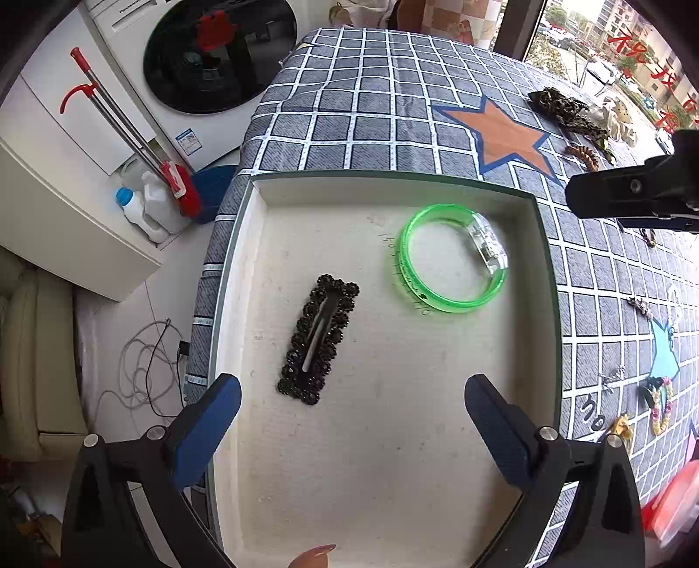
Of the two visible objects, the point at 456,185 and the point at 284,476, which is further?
the point at 456,185

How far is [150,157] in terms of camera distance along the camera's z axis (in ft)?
1.806

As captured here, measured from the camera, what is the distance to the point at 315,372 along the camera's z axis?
15.9 cm

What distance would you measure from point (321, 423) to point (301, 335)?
57mm

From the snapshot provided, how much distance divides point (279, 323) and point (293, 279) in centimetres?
3.2

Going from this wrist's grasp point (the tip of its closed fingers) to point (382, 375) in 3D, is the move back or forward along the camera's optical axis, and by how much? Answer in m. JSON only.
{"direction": "forward", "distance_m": 0.031}

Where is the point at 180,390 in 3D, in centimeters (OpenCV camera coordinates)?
(-54.9, 29.5, 69.8)

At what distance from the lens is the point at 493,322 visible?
0.548ft

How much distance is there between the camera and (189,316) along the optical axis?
762 mm

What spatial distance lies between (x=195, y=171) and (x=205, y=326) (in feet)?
3.335

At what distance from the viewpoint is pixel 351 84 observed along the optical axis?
9.28 inches

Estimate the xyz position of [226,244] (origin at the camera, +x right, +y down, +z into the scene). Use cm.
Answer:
(-9.9, -4.2, 19.2)

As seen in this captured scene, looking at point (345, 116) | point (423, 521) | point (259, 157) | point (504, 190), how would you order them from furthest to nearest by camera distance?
point (345, 116) > point (259, 157) > point (504, 190) > point (423, 521)

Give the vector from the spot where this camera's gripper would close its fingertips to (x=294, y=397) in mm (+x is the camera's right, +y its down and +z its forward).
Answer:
(-36, 27, 28)

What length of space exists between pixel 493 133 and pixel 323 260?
230mm

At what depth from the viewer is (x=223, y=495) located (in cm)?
12.5

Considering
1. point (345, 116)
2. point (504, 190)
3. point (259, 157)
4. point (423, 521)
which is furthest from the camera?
point (345, 116)

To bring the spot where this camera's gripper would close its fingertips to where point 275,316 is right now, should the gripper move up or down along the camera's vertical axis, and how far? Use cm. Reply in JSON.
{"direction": "up", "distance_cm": 2.3}

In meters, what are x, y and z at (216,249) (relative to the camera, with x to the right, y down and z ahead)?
(-0.107, -0.039, 0.191)

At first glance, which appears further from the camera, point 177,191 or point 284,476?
point 177,191

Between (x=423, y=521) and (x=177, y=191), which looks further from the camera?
(x=177, y=191)

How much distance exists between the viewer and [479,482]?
139 millimetres

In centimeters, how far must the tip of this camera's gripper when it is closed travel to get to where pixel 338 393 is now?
3.9

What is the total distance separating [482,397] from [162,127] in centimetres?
106.3

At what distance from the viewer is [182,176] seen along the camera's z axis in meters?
0.721

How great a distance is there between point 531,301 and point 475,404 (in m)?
0.118

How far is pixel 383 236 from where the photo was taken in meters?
0.186
